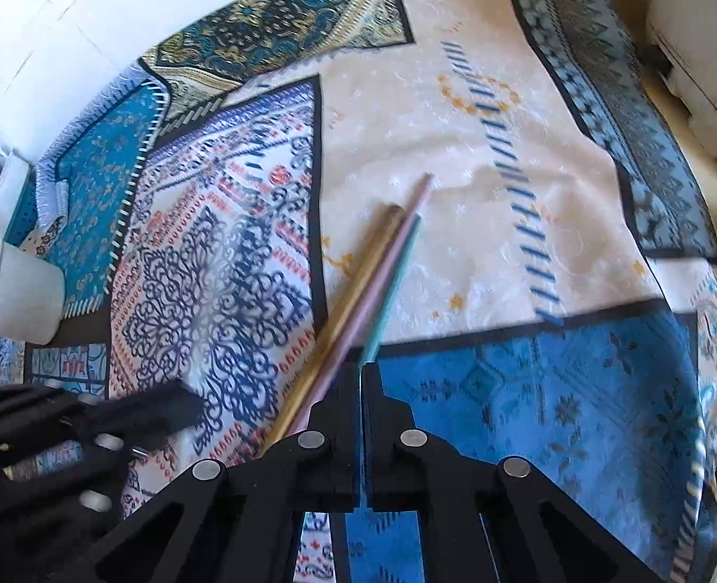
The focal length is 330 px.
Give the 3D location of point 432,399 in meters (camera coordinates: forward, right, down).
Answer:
(0.132, 0.031, 0.046)

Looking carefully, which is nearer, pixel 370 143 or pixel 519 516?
pixel 519 516

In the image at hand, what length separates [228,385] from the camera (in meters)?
0.158

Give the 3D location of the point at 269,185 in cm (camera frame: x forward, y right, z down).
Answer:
(18.7, -5.4, -6.4)

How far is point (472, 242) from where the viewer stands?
0.477 ft

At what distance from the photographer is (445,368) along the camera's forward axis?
0.441 feet

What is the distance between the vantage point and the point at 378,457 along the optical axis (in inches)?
2.90

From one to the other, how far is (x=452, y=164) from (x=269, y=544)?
17.2cm

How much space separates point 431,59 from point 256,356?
0.223m

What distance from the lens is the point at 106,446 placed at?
78 mm

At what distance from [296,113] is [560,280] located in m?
0.192

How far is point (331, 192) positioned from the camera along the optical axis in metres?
0.169

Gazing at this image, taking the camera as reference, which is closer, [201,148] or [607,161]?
[607,161]

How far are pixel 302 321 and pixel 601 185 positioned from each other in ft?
0.556

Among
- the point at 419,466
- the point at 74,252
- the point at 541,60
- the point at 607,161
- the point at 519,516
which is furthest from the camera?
the point at 74,252

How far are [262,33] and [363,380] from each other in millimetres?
294

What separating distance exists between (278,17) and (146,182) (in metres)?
0.182

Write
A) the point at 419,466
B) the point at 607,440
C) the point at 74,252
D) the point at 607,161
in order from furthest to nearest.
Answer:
the point at 74,252, the point at 607,161, the point at 607,440, the point at 419,466

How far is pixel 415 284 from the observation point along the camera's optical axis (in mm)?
147

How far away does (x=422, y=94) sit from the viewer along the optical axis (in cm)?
17.6

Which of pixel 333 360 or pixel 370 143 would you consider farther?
pixel 370 143

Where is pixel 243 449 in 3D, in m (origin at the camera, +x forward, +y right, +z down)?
(0.145, -0.058, 0.079)

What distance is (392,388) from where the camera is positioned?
0.138m
